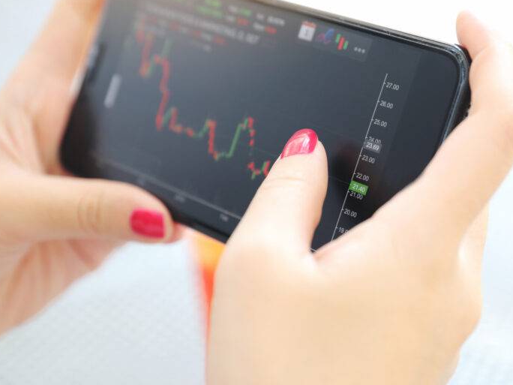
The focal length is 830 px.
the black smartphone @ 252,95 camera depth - 29.9 centimeters
